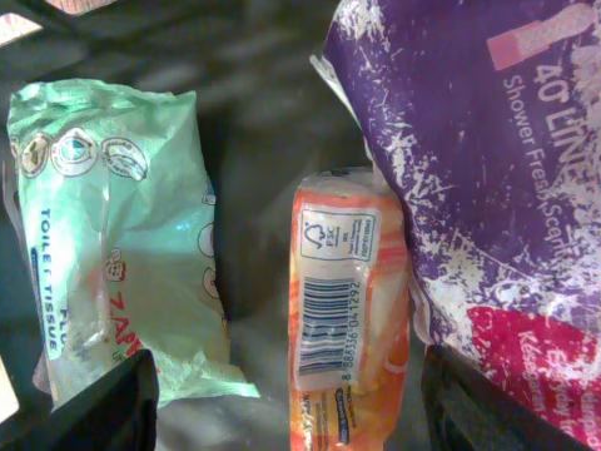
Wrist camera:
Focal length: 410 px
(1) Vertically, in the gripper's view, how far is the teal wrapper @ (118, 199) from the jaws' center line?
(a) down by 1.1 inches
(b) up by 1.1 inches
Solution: (b) up by 1.1 inches
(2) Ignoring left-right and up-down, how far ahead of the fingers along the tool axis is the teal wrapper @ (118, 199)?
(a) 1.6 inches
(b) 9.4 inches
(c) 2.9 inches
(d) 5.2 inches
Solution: (a) 1.6 inches
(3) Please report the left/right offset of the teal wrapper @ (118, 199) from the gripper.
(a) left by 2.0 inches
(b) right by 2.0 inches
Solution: (a) left by 2.0 inches
